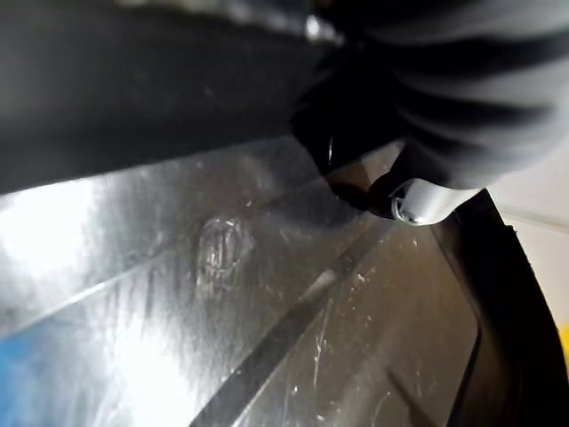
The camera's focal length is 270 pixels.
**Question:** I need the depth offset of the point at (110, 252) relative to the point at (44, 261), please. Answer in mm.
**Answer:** 23mm

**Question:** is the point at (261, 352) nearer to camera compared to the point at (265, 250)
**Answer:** Yes

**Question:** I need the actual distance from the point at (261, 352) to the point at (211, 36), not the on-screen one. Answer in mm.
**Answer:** 68mm

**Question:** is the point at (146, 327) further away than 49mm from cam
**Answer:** Yes

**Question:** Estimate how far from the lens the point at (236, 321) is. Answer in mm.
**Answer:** 65mm

